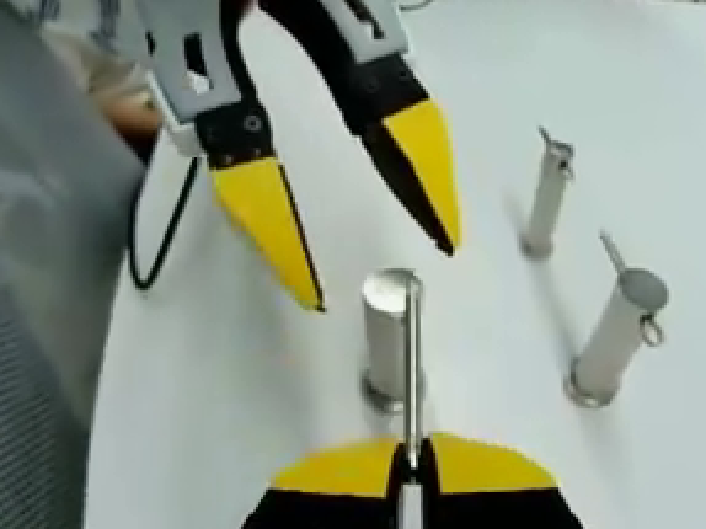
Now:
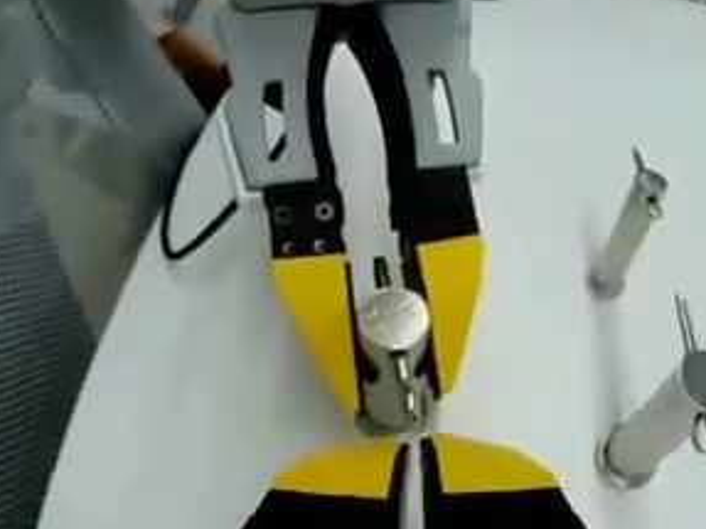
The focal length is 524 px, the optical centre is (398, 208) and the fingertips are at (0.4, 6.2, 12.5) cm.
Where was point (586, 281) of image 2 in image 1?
[520, 249]
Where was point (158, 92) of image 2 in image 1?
[97, 145]
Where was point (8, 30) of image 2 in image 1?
out of view
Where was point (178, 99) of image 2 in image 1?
[117, 152]
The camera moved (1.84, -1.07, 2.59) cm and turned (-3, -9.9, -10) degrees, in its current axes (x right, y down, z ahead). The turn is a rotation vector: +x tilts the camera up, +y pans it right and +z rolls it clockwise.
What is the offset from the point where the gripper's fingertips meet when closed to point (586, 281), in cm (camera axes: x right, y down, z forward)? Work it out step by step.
Match in image 1: (520, 249)
Lens distortion: too large to triangulate
Depth ≈ 22.3 cm
Right of the camera ≈ 8.5 cm
Down from the camera ≈ 3.3 cm
From the fingertips = (right, down, depth) - fingertips = (8.5, 3.3, 22.3) - (0.4, 6.2, 12.5) = (8.1, -2.9, 9.8) cm
Between the fingers? no
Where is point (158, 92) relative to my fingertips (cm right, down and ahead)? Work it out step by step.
Match in image 1: (97, 145)
Lens distortion: too large to triangulate
Depth ≈ 28.5 cm
Right of the camera ≈ -14.3 cm
Down from the camera ≈ -7.0 cm
From the fingertips = (right, down, depth) - fingertips = (-14.3, -7.0, 28.5) - (0.4, 6.2, 12.5) = (-14.7, -13.2, 16.0) cm
Between the fingers? no
